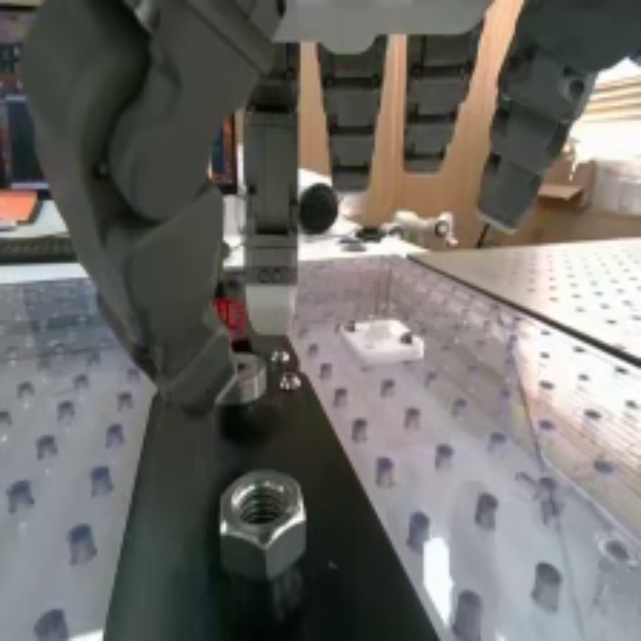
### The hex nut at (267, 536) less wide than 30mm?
yep

